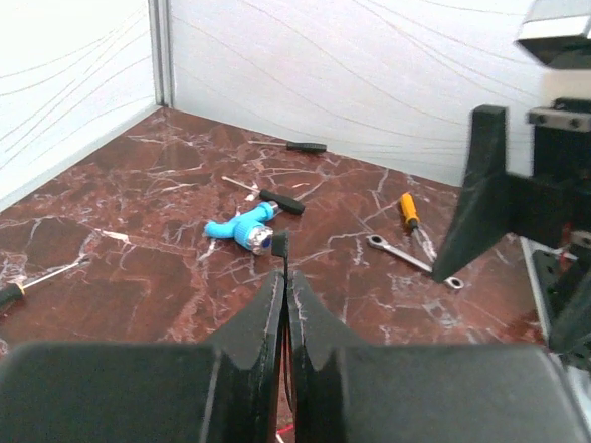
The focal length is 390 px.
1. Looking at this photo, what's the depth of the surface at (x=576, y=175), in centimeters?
24.6
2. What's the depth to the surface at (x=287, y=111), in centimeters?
79.4
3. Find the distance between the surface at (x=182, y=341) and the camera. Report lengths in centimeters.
39.5
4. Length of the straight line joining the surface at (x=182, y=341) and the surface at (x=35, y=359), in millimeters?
390
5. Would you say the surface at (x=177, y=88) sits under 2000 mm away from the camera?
yes
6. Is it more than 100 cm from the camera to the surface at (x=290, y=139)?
no
